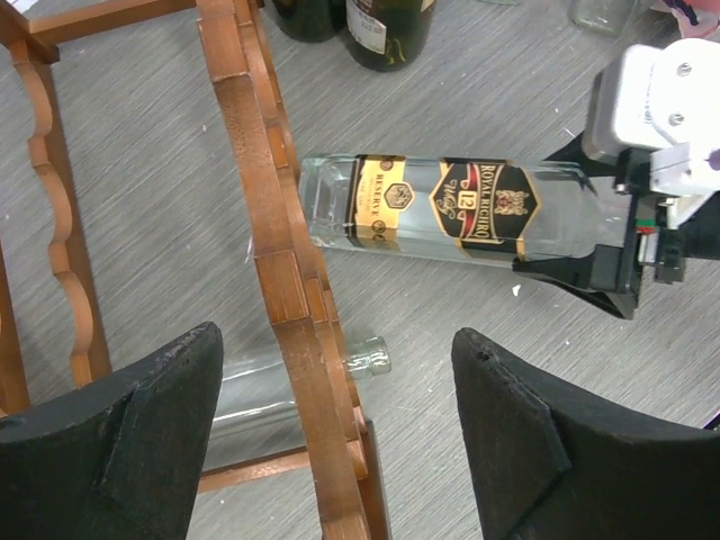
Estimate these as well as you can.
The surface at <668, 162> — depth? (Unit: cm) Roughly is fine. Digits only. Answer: 18
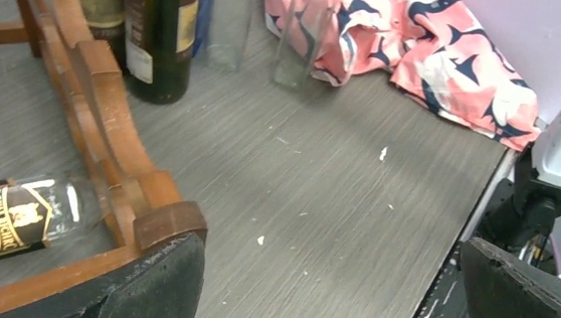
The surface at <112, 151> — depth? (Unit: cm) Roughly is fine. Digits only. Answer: 25
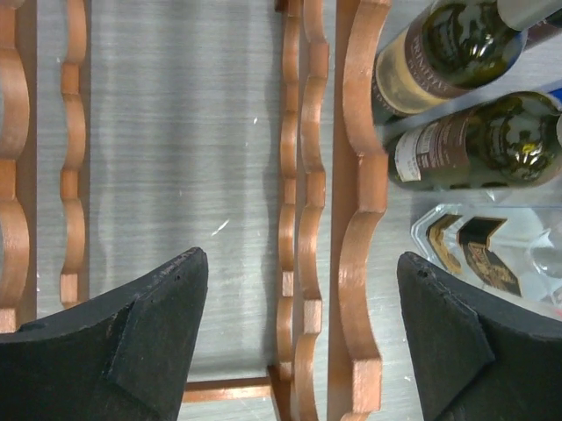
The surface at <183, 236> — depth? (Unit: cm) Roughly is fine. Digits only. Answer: 42
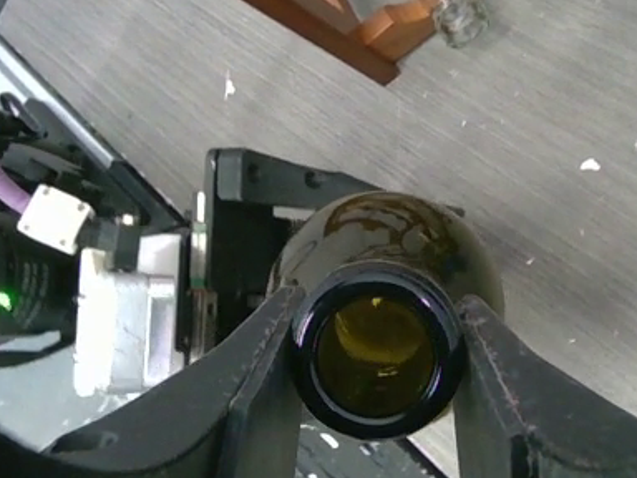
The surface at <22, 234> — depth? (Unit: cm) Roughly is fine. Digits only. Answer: 31
